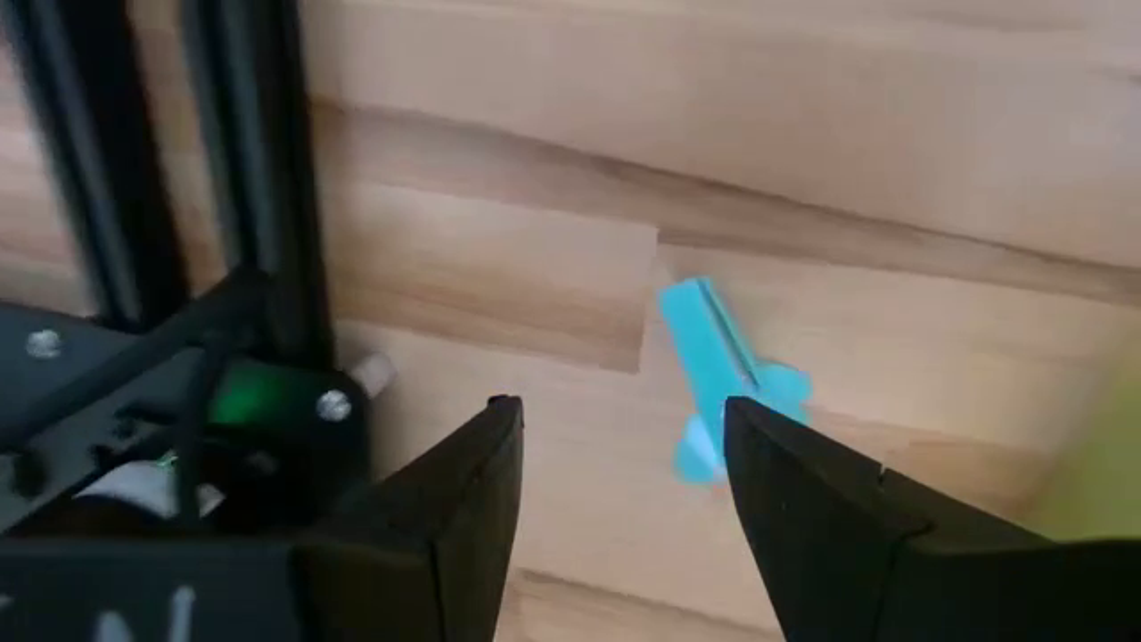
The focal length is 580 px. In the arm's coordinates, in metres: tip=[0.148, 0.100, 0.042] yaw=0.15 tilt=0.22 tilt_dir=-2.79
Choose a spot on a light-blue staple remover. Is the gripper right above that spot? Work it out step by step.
Light-blue staple remover: pixel (726, 373)
Going straight down, the gripper lands at: (657, 312)
Error right in the image ≈ 0.019 m
Error up in the image ≈ -0.004 m
Image right, in the arm's axes = (cos(yaw), sin(yaw)) = (cos(0.15), sin(0.15)) = (0.989, 0.149)
Image up, in the arm's axes = (-sin(yaw), cos(yaw)) = (-0.149, 0.989)
Move = error right × image right + error up × image up = 0.019 × (0.989, 0.149) + (-0.004) × (-0.149, 0.989) = (0.019, -0.001) m
Target = tip + move = (0.148, 0.100) + (0.019, -0.001) = (0.167, 0.099) m
Length of the move = √(0.019² + (-0.001)²) = 0.019 m
Lined up (within 0.02 m)? 0.019 < 0.02, so yes
